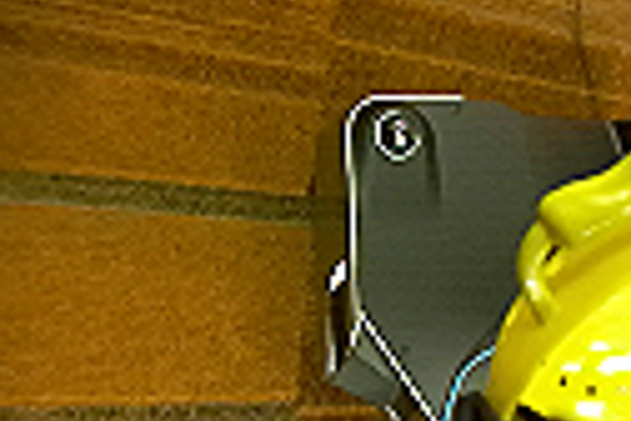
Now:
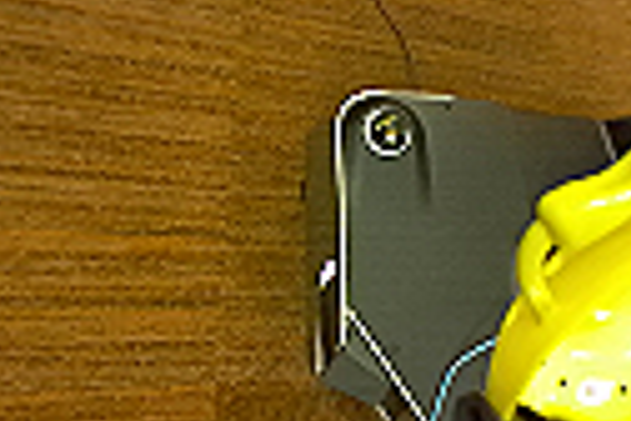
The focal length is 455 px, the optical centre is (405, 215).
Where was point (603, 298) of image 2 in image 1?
moved
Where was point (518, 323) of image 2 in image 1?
on the gripper
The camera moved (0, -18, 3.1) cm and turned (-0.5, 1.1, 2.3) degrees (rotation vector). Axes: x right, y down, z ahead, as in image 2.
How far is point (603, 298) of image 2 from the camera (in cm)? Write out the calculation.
Same point in image 1: it moved, so can't triangulate
Depth by eye ≈ 12.6 cm
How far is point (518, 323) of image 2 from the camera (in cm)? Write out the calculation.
Same point in image 1: it moves with the camera, so can't triangulate
Depth by eye ≈ 13.9 cm
